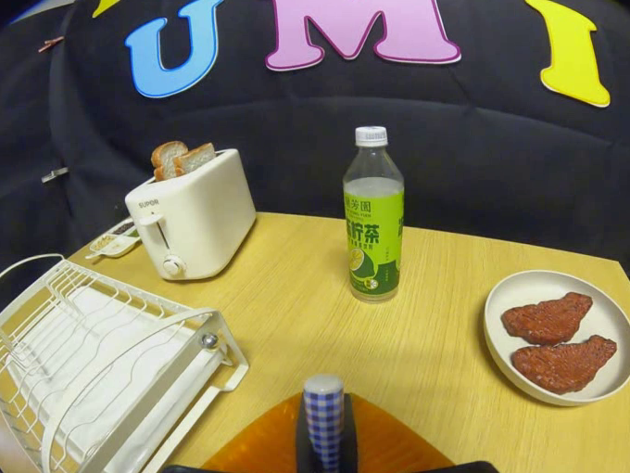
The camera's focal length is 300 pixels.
nearer the camera? the checked blue-and-white spoon at pixel (323, 419) or pixel (573, 203)
checked blue-and-white spoon at pixel (323, 419)
How far would I have to move to get from the checked blue-and-white spoon at pixel (323, 419) to the wooden worktop at pixel (415, 345) in a straight line in m? Roughly is fine.
0.22
Which would the camera see as farther away: the wooden worktop at pixel (415, 345) or pixel (552, 263)?
pixel (552, 263)
Say the depth of the shiny orange plate at pixel (258, 451). [m] Roughly is fine.
0.08
How much more distant from the viewpoint is pixel (565, 183) than pixel (157, 376) in m? Roughly is fine.
0.25
